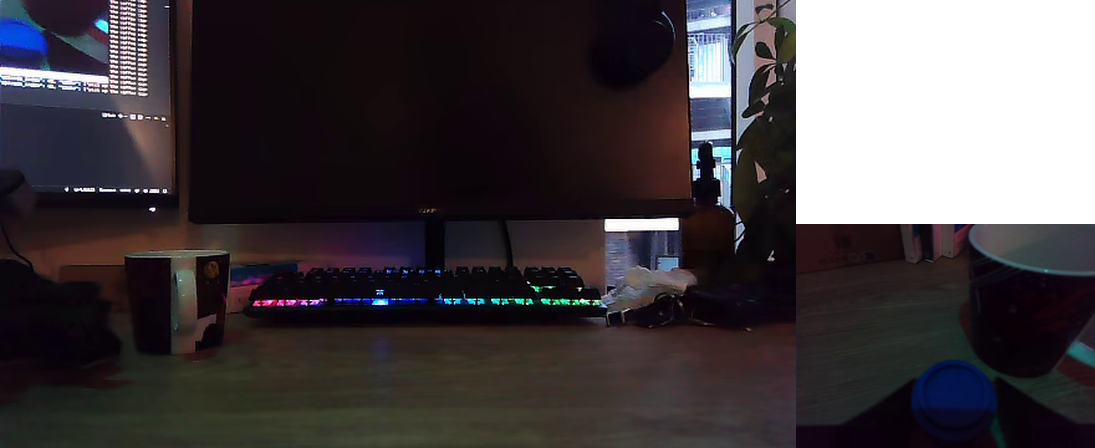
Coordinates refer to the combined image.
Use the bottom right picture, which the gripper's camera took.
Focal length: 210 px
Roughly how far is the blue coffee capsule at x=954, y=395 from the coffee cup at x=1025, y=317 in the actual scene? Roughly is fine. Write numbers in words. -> fifty-one millimetres
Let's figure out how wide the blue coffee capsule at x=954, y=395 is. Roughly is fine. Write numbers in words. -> thirty-four millimetres
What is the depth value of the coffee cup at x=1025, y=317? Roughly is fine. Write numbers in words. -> one hundred three millimetres
